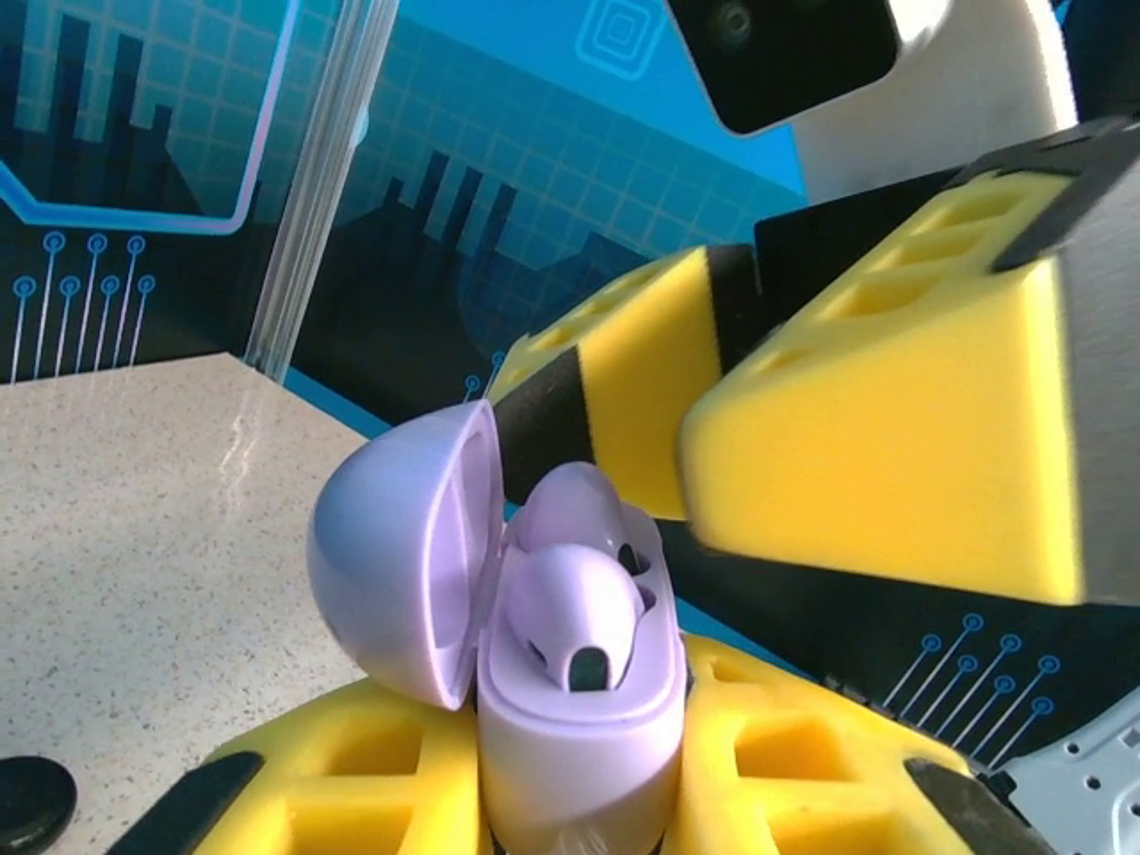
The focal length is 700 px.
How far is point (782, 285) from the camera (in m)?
0.147
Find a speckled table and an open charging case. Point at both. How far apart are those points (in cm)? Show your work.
Speckled table: pixel (125, 535), depth ≈ 48.2 cm
Open charging case: pixel (579, 757), depth ≈ 5.9 cm
Offset in the image plane ≈ 31.7 cm
Depth offset = 48.2 − 5.9 = 42.3 cm
Total distance = √(offset in the image plane² + depth offset²) = √(31.7² + 42.3²) = 52.9 cm
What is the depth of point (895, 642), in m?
0.676
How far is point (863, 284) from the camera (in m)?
0.082
